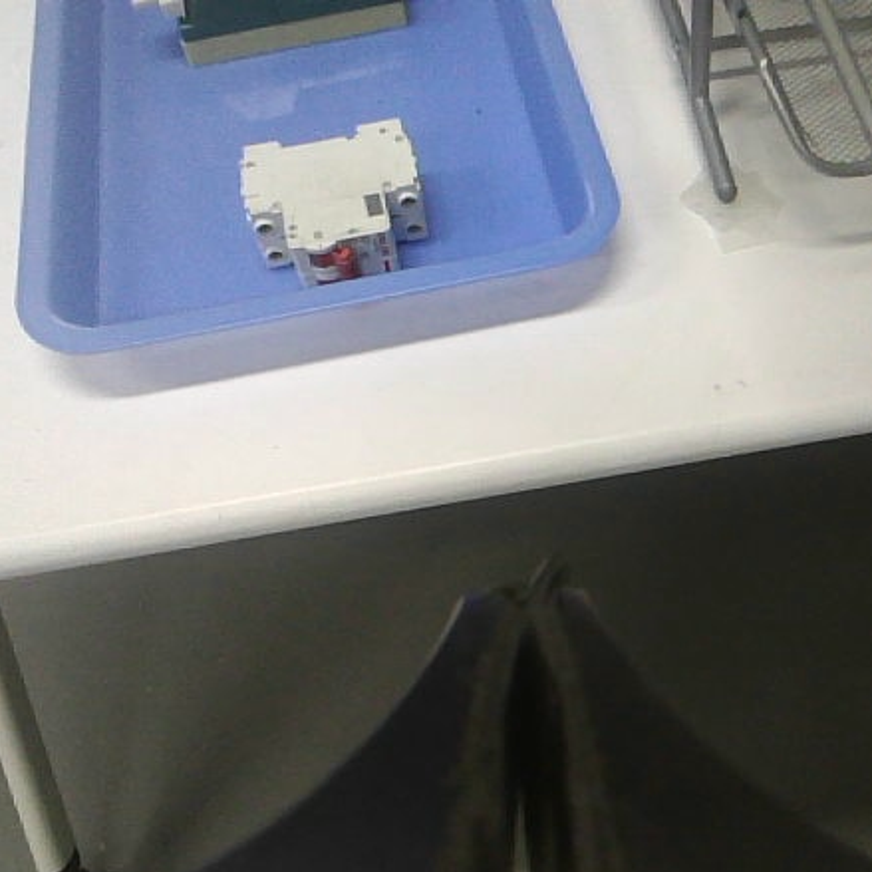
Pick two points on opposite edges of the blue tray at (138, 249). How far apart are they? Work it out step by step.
Actual size ≈ 26.5 cm
Opposite edges: (26, 176), (610, 176)
Size in the image = 610 - 26 = 584 px
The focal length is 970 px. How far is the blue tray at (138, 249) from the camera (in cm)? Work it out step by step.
Distance from the camera = focal length * actual size / size in the image = 970 * 26.5 / 584 = 44.0 cm
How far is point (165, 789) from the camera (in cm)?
109.4
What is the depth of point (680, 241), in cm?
45.1
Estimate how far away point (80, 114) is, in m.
0.487
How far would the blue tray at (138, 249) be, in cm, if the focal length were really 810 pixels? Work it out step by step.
Distance from the camera = focal length * actual size / size in the image = 810 * 26.5 / 584 = 36.8 cm
